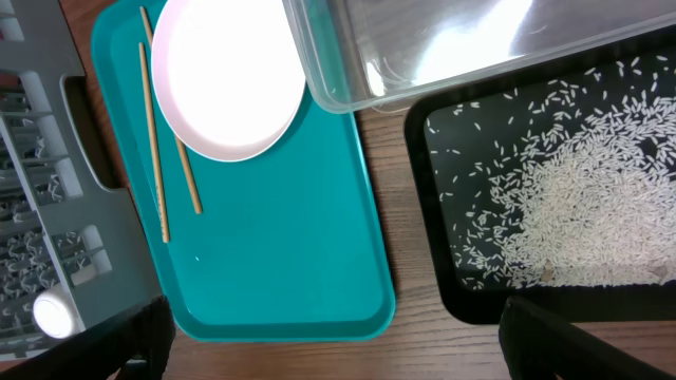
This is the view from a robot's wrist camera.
Prompt: on the wrist cam picture how far up or down is the chopstick at [149, 31] from where the fingers aim
Response: up 0.074 m

Prompt: Is the teal tray at [270, 263] less than 0.1 m from where the fingers end?
Response: no

Prompt: Is the chopstick at [149, 31] on the left or right of the gripper as seen in the photo?
Response: left

Prompt: Relative to the gripper, is the black tray at [637, 302] on the left?
Response: no

